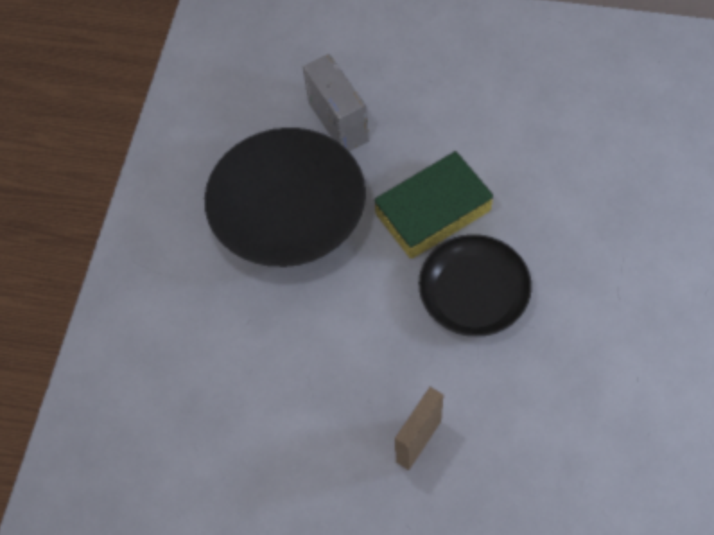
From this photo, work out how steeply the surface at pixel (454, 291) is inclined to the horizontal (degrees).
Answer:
0
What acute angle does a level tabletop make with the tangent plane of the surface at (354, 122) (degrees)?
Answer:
89
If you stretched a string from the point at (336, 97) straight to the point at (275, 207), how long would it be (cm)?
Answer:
12
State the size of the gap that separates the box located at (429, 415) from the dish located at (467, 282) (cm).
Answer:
8
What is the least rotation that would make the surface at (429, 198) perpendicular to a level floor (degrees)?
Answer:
90
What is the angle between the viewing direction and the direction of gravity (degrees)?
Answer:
27
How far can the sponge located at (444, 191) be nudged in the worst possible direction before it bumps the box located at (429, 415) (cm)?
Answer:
16
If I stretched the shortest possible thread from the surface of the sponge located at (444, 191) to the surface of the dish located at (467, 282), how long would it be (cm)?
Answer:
1
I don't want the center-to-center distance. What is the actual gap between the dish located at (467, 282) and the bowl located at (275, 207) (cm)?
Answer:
7
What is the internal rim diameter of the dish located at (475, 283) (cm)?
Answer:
10
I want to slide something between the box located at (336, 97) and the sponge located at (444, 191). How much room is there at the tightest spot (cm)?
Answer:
7
